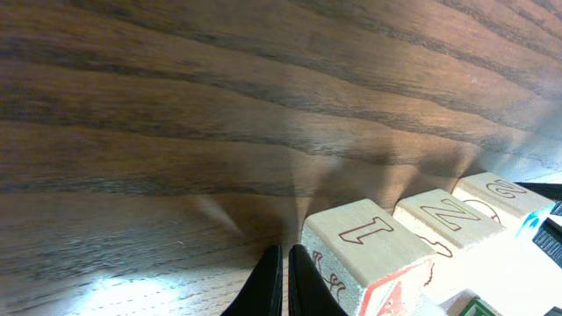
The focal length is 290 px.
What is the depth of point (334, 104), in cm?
8.2
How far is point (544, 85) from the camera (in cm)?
14.2
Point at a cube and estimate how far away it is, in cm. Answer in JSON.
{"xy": [371, 257], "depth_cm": 7.8}
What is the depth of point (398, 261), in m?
0.077
